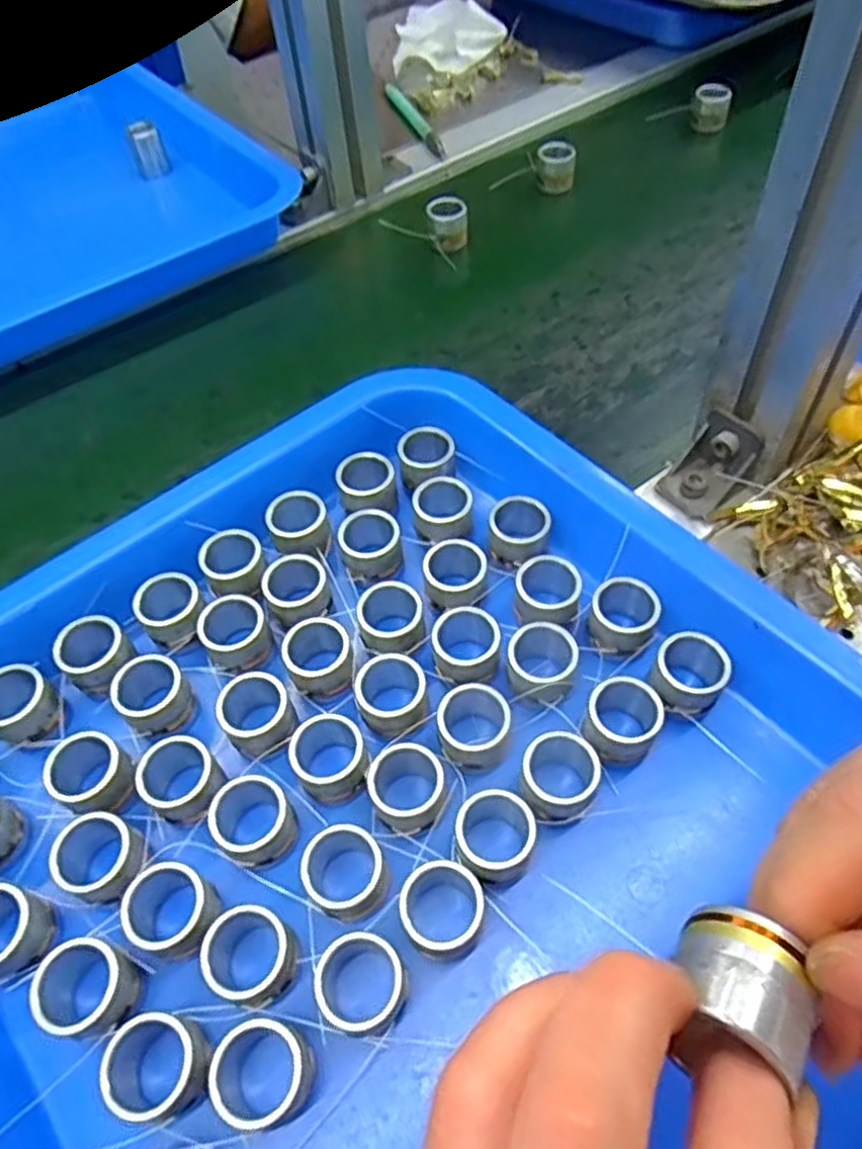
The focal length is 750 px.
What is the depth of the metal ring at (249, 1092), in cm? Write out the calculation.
Opposite edges: (260, 1017), (260, 1133)
Real span across the view ~ 3.2 cm
Span in the image = 1133 - 1017 = 116 px
Depth = focal length * real span / span in the image = 750 * 3.2 / 116 = 20.7 cm
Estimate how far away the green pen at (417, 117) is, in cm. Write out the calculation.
Opposite edges: (385, 84), (445, 157)
Real span across the view ~ 7.2 cm
Span in the image = sqrt((445 - 385)**2 + (157 - 84)**2) = 94 px
Depth = focal length * real span / span in the image = 750 * 7.2 / 94 = 57.4 cm
